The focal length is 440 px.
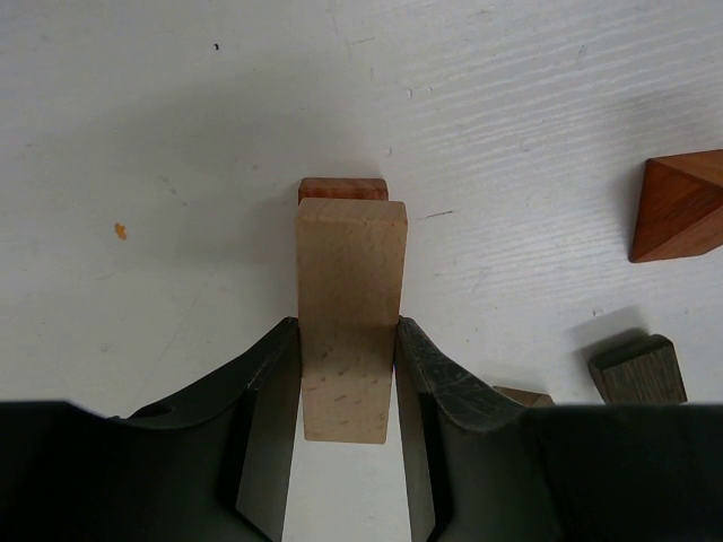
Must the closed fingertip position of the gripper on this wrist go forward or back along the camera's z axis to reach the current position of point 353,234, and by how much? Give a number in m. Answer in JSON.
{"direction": "back", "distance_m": 0.029}

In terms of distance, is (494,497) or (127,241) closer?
(494,497)

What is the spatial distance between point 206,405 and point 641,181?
162 mm

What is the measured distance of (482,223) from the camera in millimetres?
164

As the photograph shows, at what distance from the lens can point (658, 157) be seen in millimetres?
154

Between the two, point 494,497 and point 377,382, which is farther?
point 377,382

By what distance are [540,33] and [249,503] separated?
14.9cm

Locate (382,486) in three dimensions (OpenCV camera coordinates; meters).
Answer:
(0.009, 0.111, 0.234)

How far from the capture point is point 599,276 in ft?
0.578

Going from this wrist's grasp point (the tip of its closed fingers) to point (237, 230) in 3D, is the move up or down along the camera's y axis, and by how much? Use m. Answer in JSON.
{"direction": "up", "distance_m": 0.033}

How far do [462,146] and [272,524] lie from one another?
126 millimetres

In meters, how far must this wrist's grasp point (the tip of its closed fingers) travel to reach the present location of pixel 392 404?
0.074

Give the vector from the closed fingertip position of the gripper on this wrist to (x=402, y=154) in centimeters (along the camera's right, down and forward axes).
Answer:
(1.9, -5.9, 0.2)

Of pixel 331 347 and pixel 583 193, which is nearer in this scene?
pixel 331 347

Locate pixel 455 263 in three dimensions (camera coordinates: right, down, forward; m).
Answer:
(0.035, -0.005, 0.172)

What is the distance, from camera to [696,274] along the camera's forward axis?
0.177 m

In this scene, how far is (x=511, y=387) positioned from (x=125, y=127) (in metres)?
0.187

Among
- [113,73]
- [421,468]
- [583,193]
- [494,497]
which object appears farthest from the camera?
[583,193]

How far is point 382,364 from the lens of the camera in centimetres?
14.1

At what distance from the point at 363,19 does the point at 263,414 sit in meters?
0.116

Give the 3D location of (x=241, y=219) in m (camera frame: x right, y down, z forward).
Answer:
(-0.045, -0.021, 0.162)

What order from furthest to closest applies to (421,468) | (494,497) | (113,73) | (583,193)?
(583,193) > (113,73) > (421,468) > (494,497)

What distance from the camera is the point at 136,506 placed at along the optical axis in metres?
0.049

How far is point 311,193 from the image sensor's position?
0.485 ft

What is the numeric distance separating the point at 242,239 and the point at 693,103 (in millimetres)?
163

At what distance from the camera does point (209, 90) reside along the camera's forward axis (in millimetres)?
141

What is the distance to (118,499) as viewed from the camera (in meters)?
0.045
